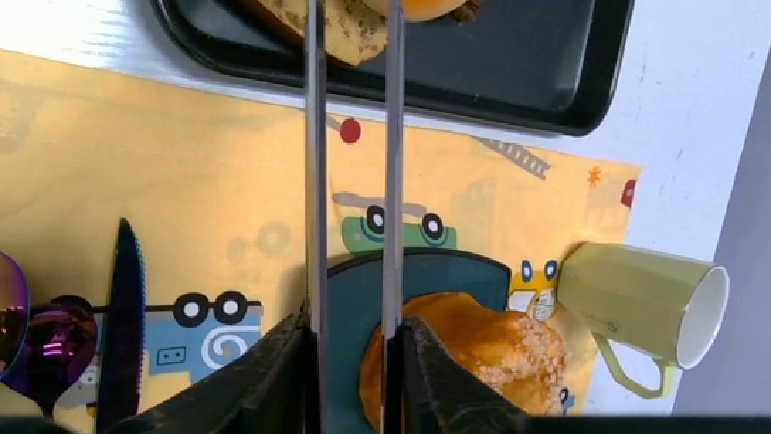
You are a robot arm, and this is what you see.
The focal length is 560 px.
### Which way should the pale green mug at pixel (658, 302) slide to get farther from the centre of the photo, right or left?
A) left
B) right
B

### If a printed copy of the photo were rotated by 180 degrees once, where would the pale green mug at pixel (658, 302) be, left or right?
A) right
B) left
B

